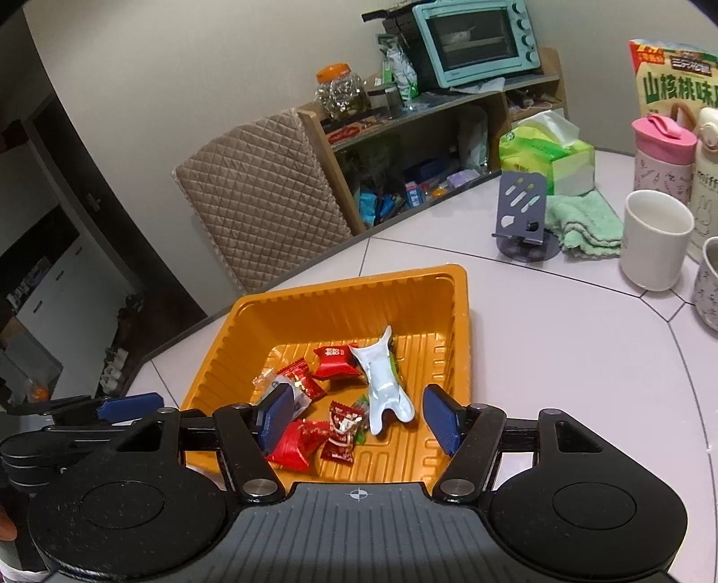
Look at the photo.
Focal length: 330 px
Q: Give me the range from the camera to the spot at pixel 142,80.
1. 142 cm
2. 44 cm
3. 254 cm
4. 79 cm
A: 4. 79 cm
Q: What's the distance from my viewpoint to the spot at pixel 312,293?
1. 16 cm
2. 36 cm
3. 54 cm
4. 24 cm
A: 2. 36 cm
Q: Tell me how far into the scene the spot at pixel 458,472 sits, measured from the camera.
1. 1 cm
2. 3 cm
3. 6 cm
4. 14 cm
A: 3. 6 cm
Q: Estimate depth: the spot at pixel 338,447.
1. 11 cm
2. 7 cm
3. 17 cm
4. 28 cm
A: 4. 28 cm
